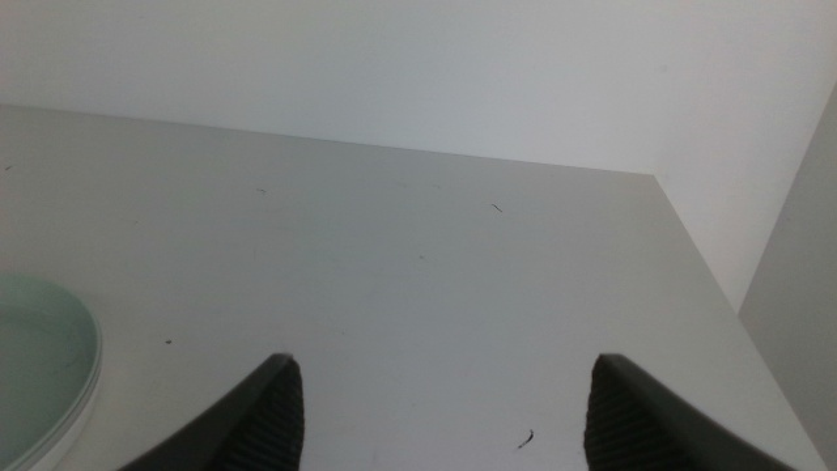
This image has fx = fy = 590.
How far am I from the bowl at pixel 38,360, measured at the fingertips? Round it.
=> 29 centimetres
